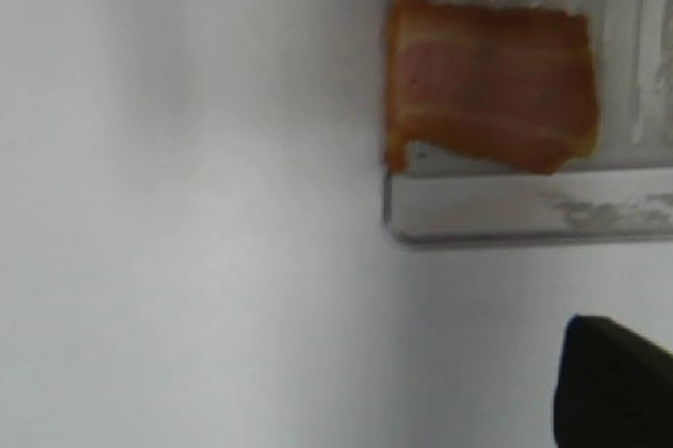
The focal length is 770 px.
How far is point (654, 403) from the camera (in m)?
0.097
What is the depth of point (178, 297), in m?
0.267
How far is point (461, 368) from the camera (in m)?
0.267
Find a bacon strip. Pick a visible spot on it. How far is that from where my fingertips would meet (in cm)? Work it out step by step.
Where the fingertips would meet: pixel (252, 376), depth ≈ 12.1 cm
Bacon strip: pixel (488, 82), depth ≈ 24.1 cm
Forward = object depth − fingertip depth = 24.1 − 12.1 = 12.0 cm
Right of the fingertips ≈ 7.3 cm
Down from the fingertips ≈ -6.0 cm
Distance = √(forward² + right² + down²) = √(12.0² + 7.3² + (-6.0)²) = 15.3 cm
